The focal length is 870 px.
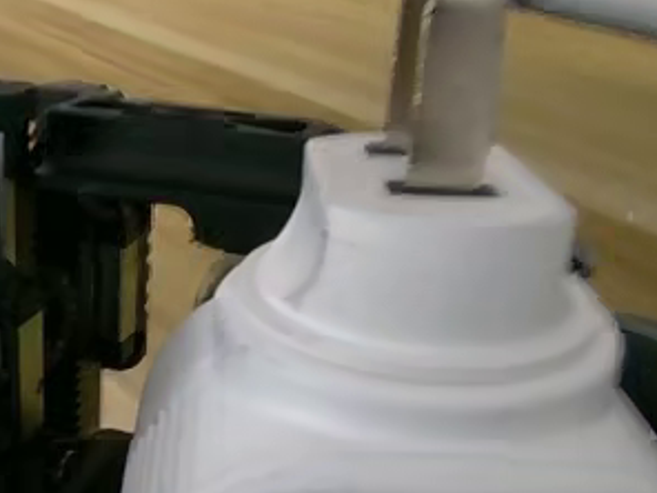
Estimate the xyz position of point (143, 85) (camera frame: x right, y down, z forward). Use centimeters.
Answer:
(-9.2, -7.9, 42.4)

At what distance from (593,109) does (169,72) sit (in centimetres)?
20.5

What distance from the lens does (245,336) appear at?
7.4 centimetres

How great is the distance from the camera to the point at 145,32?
435mm

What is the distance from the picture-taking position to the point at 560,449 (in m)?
0.070

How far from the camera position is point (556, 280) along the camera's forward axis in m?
0.076

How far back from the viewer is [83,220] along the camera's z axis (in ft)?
0.449

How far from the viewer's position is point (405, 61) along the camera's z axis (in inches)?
3.39

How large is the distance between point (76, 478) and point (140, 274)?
0.036 metres

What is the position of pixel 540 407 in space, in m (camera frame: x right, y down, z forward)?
(0.016, 0.013, 0.070)

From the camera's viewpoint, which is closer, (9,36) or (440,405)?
(440,405)

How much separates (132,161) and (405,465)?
74 mm

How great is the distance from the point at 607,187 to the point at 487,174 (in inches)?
8.72

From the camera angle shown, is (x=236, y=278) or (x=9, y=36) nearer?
(x=236, y=278)

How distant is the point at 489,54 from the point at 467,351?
26 millimetres

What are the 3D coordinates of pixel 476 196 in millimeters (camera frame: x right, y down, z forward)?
(13, -4, 78)

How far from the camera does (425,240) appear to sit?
0.072 m

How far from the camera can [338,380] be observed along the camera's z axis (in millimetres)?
70

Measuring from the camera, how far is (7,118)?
121 millimetres
